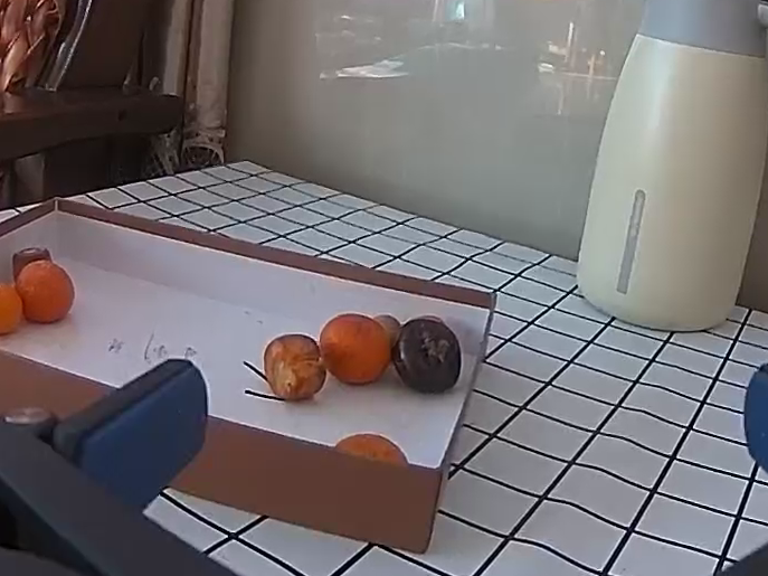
(1) Switching this landscape shot to portrait by rotating it 90 degrees to the left, is the jug below or above the blemished orange fruit near (x=352, y=343)?
Solution: Above
(2) In a Cartesian frame with y pointing up over the image, would subtracting the y of the dark fruit near (x=427, y=359) from the y of the jug give a positive or negative number?
Solution: Positive
(3) Which direction, right or left, must x grow across the image so that the jug gets a smaller x than the blemished orange fruit near (x=352, y=343)?
Solution: Left
